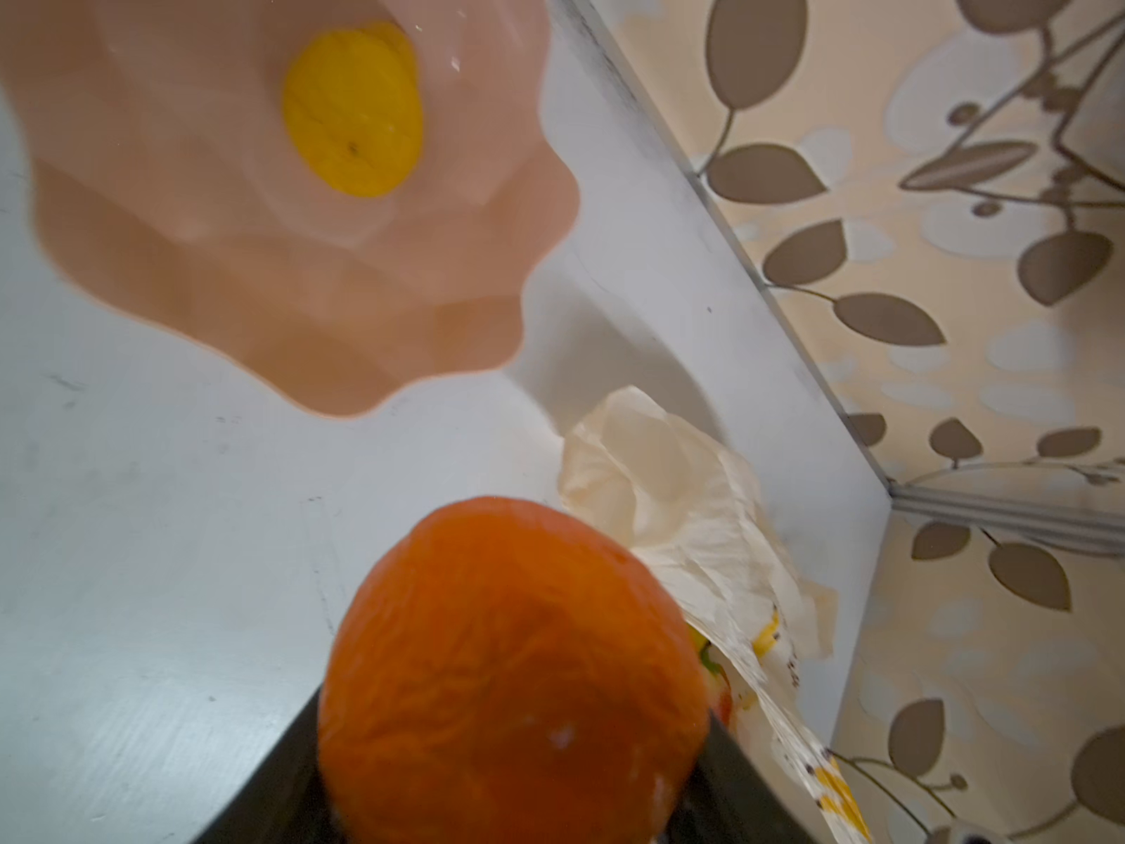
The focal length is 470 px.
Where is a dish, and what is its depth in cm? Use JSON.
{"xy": [275, 292], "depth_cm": 23.3}
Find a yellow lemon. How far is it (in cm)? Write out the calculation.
Position in the image: (351, 110)
Edges: (284, 122), (420, 103)
Span in pixels = √((420 - 284)² + (122 - 103)²) = 137 px
Actual span ≈ 6.4 cm
Depth = focal length · actual span / span in pixels = 470 · 6.4 / 137 = 22.0 cm
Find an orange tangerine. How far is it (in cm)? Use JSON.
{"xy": [515, 671], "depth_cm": 6.1}
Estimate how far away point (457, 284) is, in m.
0.276
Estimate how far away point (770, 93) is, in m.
0.377
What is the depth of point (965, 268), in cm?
42.6
